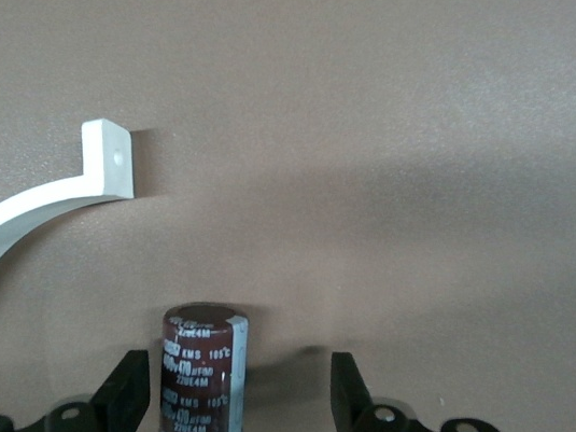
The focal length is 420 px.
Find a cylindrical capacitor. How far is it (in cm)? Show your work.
Pixel: (205, 334)
Endpoints: (162, 380), (244, 382)
Size in pixels = √((244 − 162)² + (382 − 380)²) = 82 px
Physical size ≈ 2.8 cm
Distance = focal length × physical size ÷ size in pixels = 420 × 2.8 ÷ 82 = 14.3 cm
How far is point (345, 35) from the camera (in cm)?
15.1
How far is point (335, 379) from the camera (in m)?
0.145
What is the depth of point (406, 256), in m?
0.158
